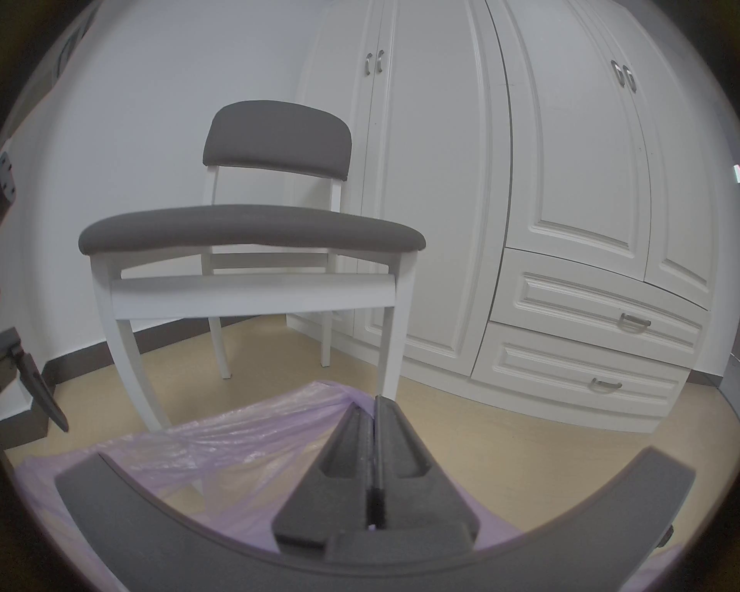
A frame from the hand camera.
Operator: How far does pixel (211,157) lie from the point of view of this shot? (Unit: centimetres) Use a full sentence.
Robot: From the viewpoint of this photo, pixel (211,157) is 33.5 centimetres away.
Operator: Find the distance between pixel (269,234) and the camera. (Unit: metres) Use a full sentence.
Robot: In camera coordinates, pixel (269,234) has a depth of 0.142 metres.
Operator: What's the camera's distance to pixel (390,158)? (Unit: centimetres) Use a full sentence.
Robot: In this image, the depth of pixel (390,158) is roughly 49.4 centimetres.
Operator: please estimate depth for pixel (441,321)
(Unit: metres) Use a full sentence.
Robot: Pixel (441,321) sits 0.526 metres from the camera.
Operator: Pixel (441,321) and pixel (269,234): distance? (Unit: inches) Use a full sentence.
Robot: Measured point to point, pixel (441,321) and pixel (269,234) are 19.1 inches apart.
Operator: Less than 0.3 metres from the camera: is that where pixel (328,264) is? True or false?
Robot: False
